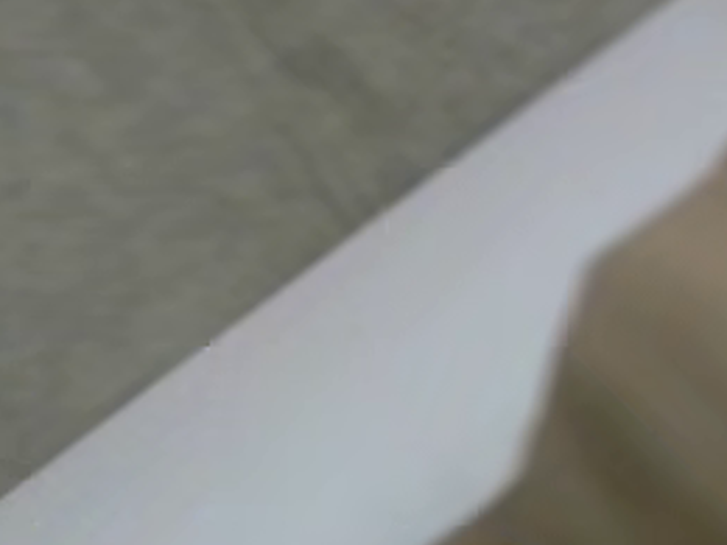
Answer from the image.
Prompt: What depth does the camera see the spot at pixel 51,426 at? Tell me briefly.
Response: Estimated at 69.7 cm.

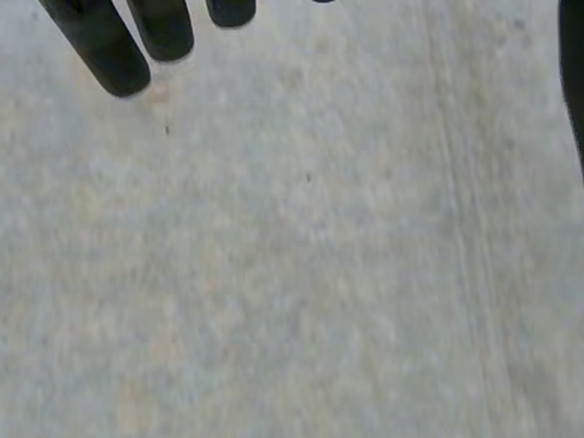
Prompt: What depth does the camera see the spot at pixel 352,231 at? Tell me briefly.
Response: Estimated at 50.8 cm.

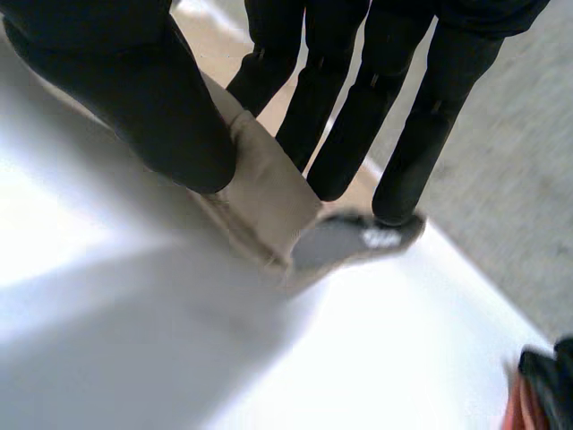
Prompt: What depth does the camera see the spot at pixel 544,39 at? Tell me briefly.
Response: Estimated at 49.2 cm.

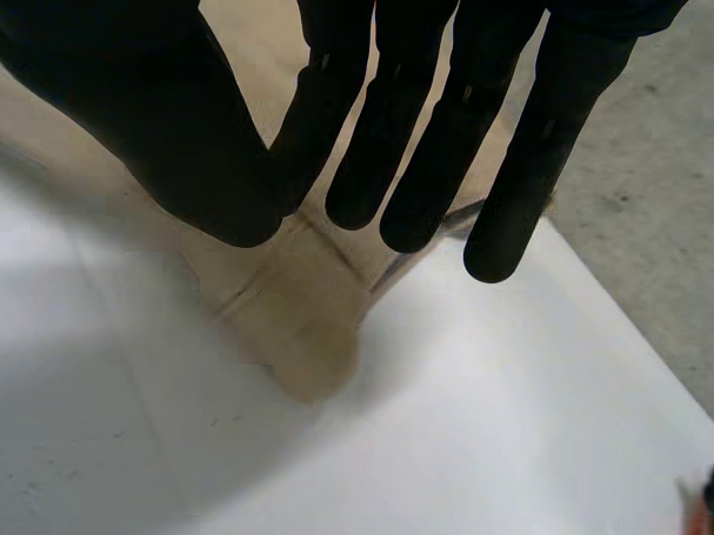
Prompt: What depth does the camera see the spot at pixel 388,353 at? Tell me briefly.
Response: Estimated at 19.1 cm.

